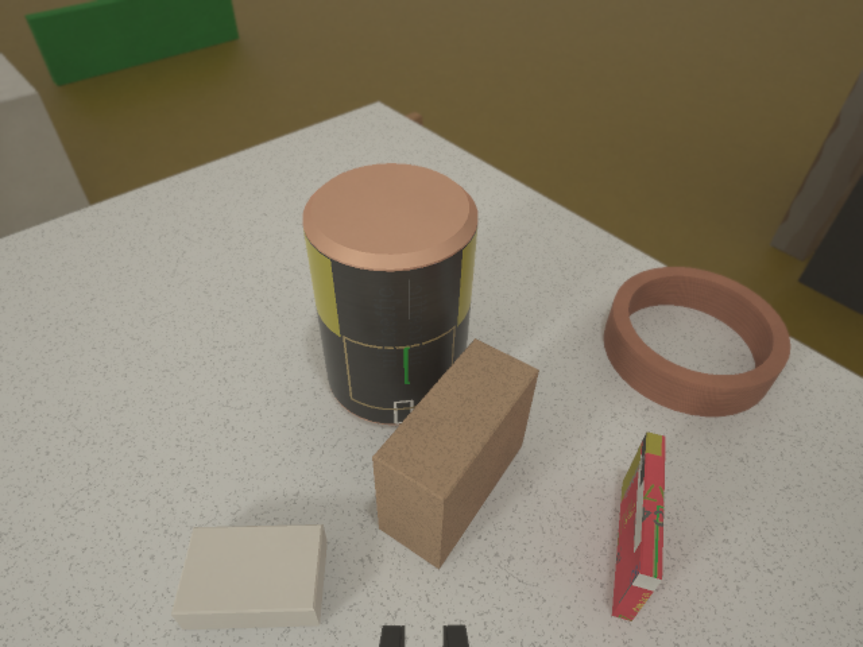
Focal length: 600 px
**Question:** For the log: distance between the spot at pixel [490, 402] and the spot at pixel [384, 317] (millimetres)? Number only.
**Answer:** 55

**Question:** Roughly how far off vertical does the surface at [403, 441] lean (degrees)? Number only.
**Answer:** 90

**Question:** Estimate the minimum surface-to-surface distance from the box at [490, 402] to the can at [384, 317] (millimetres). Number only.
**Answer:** 10

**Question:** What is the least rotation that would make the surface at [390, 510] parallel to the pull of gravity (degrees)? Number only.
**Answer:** 0

